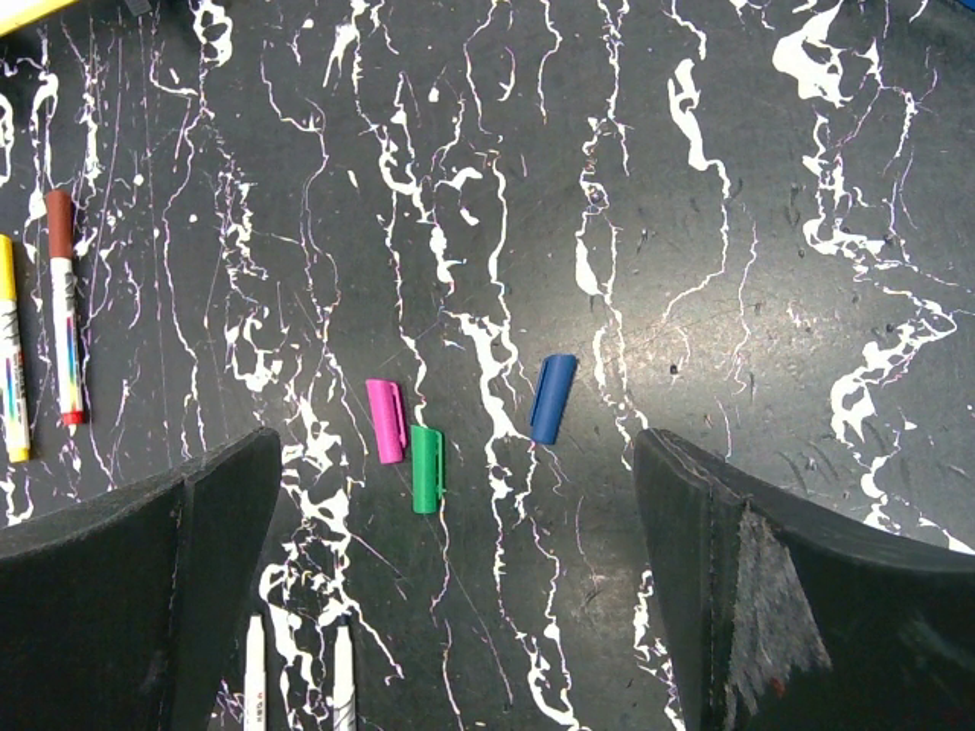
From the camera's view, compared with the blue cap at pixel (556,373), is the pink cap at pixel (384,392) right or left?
left
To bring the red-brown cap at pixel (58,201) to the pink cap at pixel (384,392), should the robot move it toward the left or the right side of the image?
right
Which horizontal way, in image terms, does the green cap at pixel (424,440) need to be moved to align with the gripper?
right
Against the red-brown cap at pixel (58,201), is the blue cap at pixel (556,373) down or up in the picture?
down
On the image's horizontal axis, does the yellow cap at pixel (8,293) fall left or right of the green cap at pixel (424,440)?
left
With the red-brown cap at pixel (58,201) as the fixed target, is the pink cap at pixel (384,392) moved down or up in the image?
up
